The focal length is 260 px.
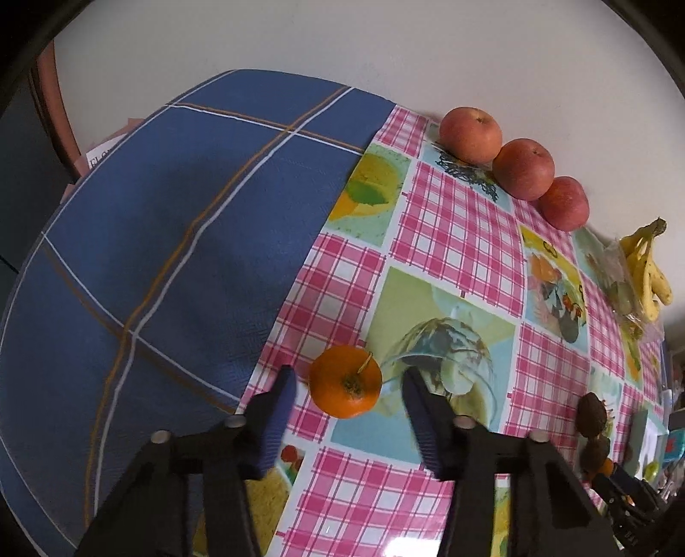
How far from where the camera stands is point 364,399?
111 mm

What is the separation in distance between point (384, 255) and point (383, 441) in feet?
0.383

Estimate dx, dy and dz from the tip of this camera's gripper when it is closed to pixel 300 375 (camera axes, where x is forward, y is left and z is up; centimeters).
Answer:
(0.6, 2.5, -0.5)

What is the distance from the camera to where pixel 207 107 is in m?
0.214

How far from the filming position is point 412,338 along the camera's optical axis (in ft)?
0.515

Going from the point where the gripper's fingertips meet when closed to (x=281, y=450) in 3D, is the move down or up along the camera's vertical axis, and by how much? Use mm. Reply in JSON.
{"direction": "down", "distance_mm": 43}

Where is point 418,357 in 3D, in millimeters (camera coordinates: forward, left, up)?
(153, -43, -34)

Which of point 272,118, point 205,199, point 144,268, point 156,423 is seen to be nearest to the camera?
point 156,423

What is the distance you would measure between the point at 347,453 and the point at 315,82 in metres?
0.411

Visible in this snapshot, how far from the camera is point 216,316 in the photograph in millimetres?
138

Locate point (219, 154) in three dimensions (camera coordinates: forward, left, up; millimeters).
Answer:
(185, 112, 129)

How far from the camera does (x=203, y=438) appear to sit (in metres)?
0.065

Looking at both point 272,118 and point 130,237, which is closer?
point 130,237

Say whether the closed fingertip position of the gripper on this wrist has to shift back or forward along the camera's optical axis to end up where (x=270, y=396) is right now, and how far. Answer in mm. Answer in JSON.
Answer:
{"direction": "back", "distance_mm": 41}

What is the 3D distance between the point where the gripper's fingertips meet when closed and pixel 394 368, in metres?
0.033

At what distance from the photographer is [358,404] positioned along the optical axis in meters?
0.111

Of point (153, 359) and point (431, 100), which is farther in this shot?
point (431, 100)

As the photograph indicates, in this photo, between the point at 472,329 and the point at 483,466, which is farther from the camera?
the point at 472,329

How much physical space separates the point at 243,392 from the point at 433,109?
38.1 centimetres

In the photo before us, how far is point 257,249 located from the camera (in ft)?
0.521

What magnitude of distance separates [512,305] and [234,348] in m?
0.202

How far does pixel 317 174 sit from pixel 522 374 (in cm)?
22.6

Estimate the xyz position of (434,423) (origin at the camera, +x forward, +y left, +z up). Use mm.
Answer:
(75, -28, -39)

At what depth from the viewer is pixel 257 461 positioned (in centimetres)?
6.3

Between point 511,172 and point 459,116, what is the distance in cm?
8.5

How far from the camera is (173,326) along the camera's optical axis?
0.130 m

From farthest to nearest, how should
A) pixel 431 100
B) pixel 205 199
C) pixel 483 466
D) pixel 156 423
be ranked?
pixel 431 100 → pixel 205 199 → pixel 156 423 → pixel 483 466
